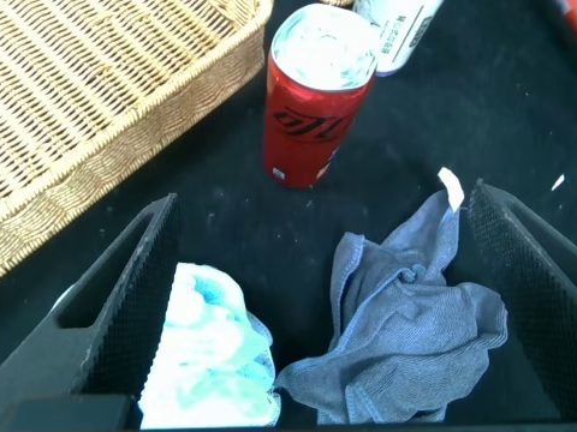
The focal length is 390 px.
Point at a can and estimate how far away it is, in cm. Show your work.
Position in the image: (321, 58)
Endpoints: (267, 93), (364, 98)
Apparent size = sqrt((364 - 267)^2 + (98 - 93)^2) = 97 px
True size ≈ 5.2 cm
Distance from the camera = focal length * true size / apparent size = 390 * 5.2 / 97 = 20.9 cm
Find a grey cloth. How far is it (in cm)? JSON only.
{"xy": [404, 364], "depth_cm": 26.5}
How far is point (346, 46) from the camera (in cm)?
19.5
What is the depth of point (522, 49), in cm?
39.3
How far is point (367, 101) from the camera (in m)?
0.353
